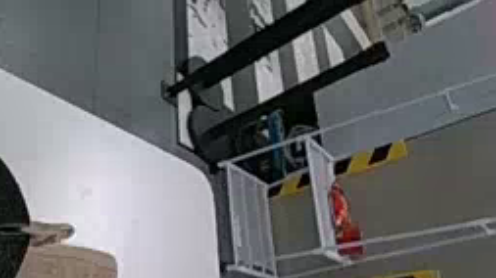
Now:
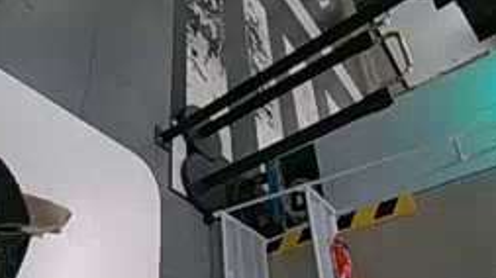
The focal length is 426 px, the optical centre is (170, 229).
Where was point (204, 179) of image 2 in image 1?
[209, 130]
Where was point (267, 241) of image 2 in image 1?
[268, 187]
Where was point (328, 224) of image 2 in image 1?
[326, 171]
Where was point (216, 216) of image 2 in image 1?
[221, 166]
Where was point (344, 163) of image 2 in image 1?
[341, 109]
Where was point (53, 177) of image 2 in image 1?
[151, 199]
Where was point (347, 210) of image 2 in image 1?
[344, 156]
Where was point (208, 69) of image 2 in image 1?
[208, 15]
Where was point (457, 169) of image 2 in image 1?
[446, 117]
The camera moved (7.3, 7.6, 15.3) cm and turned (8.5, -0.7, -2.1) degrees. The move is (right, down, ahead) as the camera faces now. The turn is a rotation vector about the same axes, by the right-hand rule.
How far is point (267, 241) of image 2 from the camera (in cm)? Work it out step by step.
Same point in image 1: (268, 187)
Lens distortion: small
Corrected for the turn = (268, 187) rotated by (-8.5, 0.7, 2.1) degrees = (274, 254)
Disparity in y = 254 - 241 = 13 px
Pixels from centre = 254 - 229 = 25 px
Depth = (focal length * move down - pixels from centre * move ahead) / disparity = (426 * 7.6 - 25 * 15.3) / 13 = (3237.6 - 382.5) / 13 = 2855.1 / 13 = 219.6 cm
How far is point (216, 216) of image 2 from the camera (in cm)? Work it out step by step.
Same point in image 1: (221, 166)
Lens distortion: small
Corrected for the turn = (221, 166) rotated by (-8.5, 0.7, 2.1) degrees = (227, 232)
Disparity in y = 232 - 216 = 16 px
Pixels from centre = 232 - 229 = 3 px
Depth = (focal length * move down - pixels from centre * move ahead) / disparity = (426 * 7.6 - 3 * 15.3) / 16 = (3237.6 - 45.9) / 16 = 3191.7 / 16 = 199.5 cm
